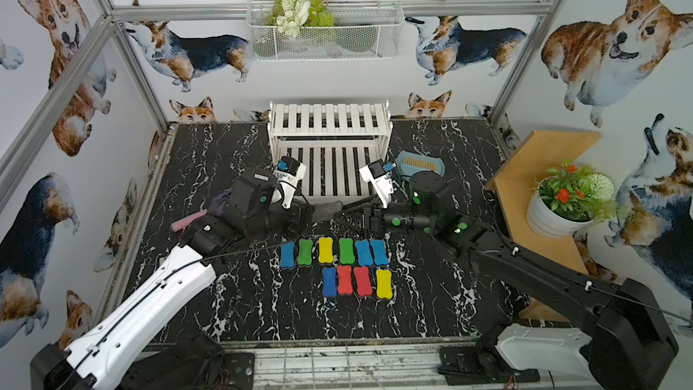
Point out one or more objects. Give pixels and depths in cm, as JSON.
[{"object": "white potted red flower plant", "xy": [562, 204], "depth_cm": 77.7}]
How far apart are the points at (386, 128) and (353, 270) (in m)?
0.366
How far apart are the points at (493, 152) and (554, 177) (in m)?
0.365
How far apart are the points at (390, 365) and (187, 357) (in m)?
0.434
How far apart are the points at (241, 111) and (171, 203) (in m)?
0.400
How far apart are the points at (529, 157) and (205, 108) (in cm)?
101.2
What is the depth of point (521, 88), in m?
1.136
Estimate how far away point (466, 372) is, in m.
0.739
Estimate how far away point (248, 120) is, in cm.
128.1
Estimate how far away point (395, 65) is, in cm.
112.0
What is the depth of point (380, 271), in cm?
88.5
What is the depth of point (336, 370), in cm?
76.6
